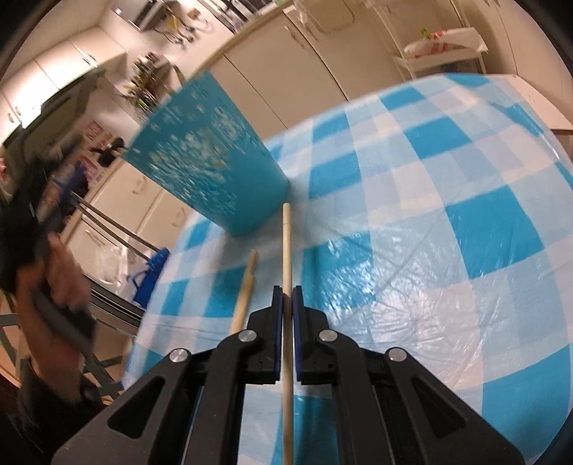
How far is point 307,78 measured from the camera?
2.782 ft

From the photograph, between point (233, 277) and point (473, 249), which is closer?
point (473, 249)

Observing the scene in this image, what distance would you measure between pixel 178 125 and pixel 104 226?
88.0 cm

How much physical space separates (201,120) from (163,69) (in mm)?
1898

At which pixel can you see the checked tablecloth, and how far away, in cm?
(447, 221), 11.4 cm

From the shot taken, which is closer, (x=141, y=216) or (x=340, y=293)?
(x=340, y=293)

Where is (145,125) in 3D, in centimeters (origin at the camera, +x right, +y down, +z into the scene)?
(-11.6, -9.3, 13.4)

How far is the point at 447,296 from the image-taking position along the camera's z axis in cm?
9.2

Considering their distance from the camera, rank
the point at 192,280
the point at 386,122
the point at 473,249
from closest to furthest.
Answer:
the point at 473,249
the point at 386,122
the point at 192,280

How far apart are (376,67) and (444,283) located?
1043mm

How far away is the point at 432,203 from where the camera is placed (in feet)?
0.420

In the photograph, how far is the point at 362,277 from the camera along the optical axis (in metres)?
0.134

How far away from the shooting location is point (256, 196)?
0.222 meters

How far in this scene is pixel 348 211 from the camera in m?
0.174

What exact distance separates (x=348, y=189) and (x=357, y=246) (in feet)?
0.210

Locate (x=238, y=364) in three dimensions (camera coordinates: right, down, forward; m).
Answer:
(-0.017, 0.043, 0.065)

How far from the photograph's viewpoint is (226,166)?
0.619ft

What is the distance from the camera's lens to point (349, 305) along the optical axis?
129mm

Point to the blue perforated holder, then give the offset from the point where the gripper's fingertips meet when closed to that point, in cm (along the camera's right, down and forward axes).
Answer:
(211, 160), offset (-6.9, -10.6, 4.9)

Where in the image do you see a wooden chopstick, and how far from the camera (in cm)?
(286,246), 15.3 cm
